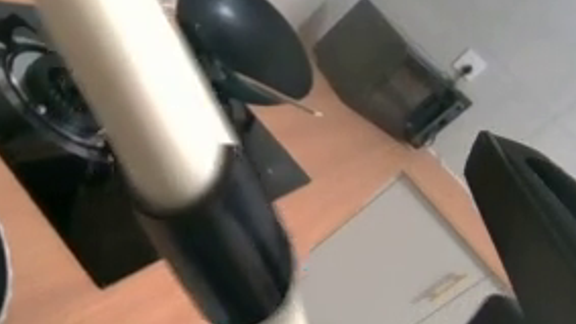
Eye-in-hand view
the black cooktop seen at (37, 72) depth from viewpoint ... 75.5cm.
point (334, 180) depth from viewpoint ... 144.3cm.
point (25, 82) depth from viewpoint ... 74.1cm.
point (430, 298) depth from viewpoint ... 180.4cm.
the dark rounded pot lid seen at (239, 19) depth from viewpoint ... 116.2cm.
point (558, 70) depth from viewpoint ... 221.1cm.
